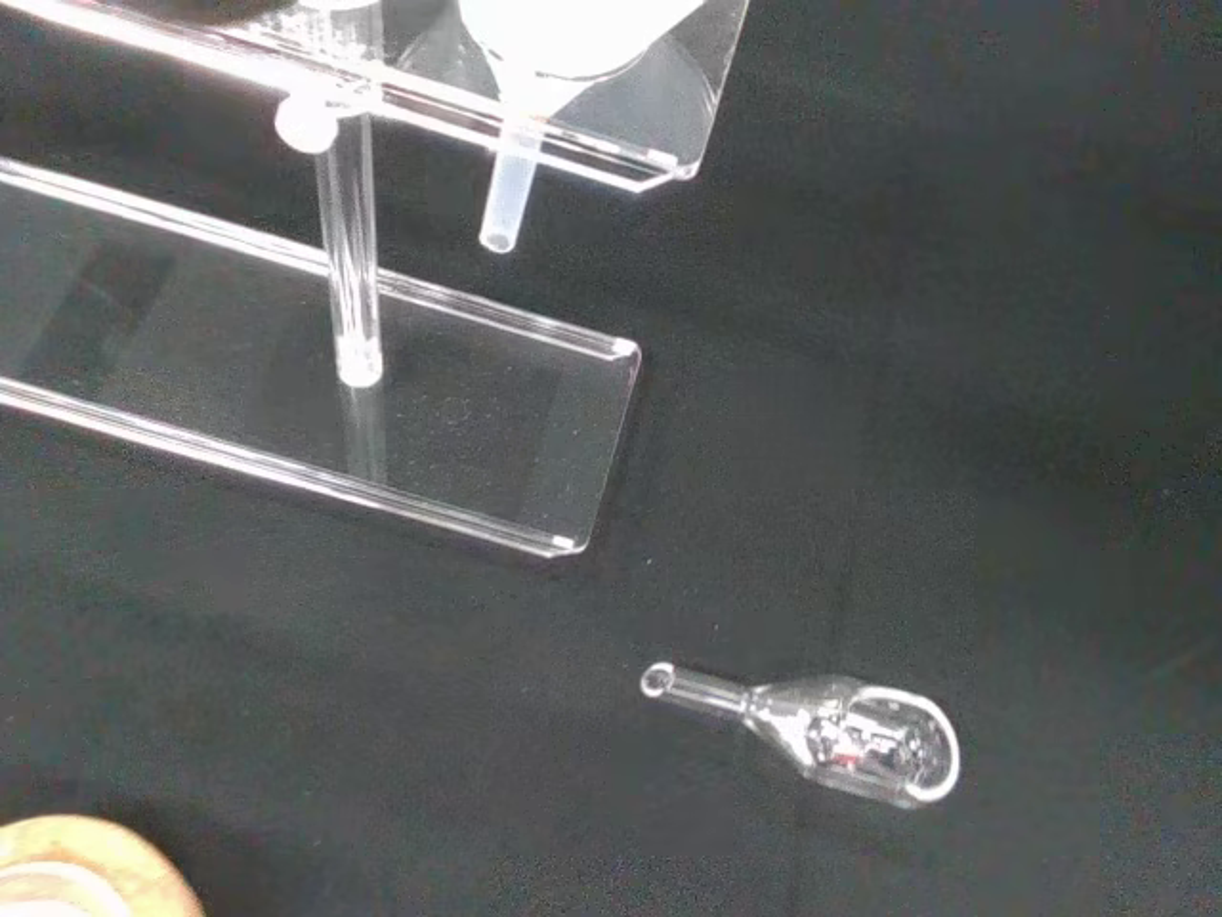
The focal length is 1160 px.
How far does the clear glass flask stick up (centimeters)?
Roughly 1.6 cm

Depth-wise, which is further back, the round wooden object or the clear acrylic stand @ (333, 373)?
The clear acrylic stand

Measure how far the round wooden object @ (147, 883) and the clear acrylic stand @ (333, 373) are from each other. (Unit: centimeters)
Roughly 19.0 cm

